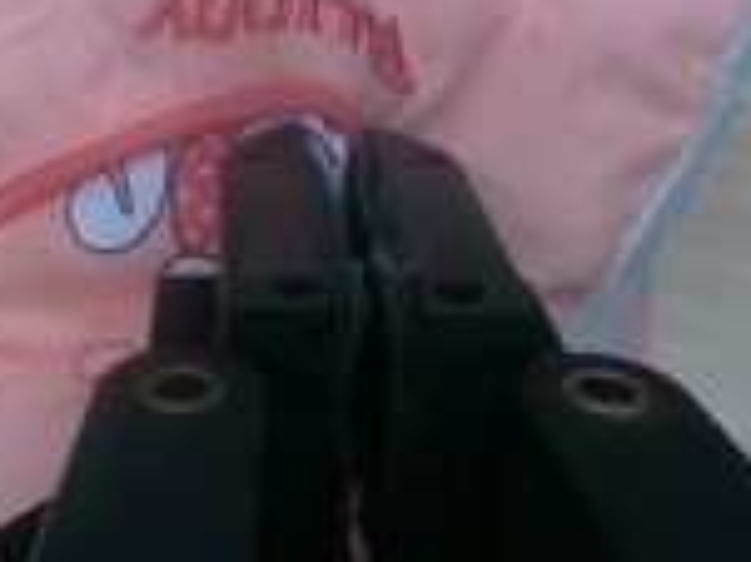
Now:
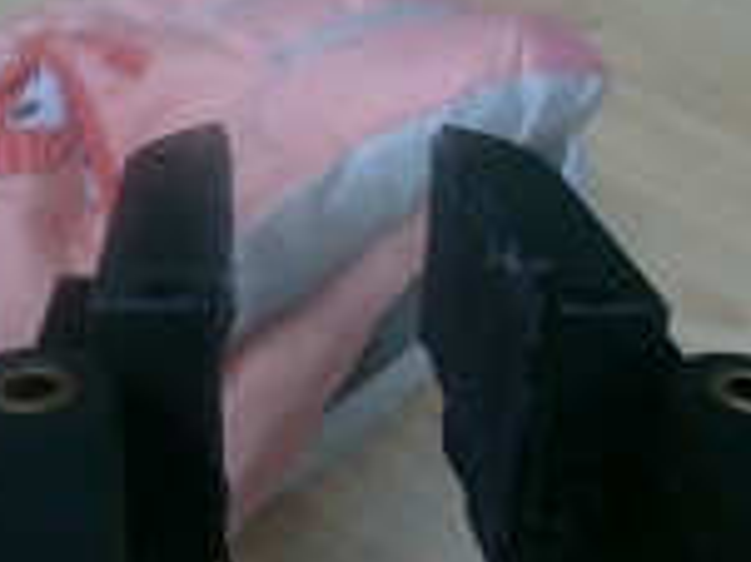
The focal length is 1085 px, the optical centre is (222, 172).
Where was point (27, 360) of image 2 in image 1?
on the gripper
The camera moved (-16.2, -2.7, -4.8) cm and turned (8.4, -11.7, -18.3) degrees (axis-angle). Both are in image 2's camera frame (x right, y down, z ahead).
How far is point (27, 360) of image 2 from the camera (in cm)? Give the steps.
Same point in image 1: it moves with the camera, so can't triangulate
Depth ≈ 7.3 cm
